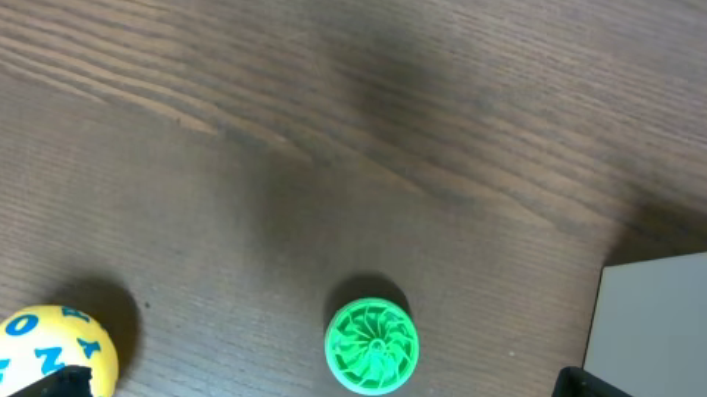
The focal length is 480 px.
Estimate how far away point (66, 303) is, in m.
0.278
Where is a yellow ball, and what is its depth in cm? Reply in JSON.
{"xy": [49, 338], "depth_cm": 21.9}
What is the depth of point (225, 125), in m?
0.304
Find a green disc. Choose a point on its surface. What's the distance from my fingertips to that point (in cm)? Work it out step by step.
Where the fingertips would meet: at (310, 393), depth ≈ 9.5 cm
Green disc: at (372, 340), depth ≈ 25.7 cm
Forward = object depth − fingertip depth = 25.7 − 9.5 = 16.2 cm
Right of the fingertips ≈ 3.2 cm
Down from the fingertips ≈ 2.9 cm
Total distance = √(forward² + right² + down²) = √(16.2² + 3.2² + 2.9²) = 16.8 cm
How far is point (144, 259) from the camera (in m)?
0.285
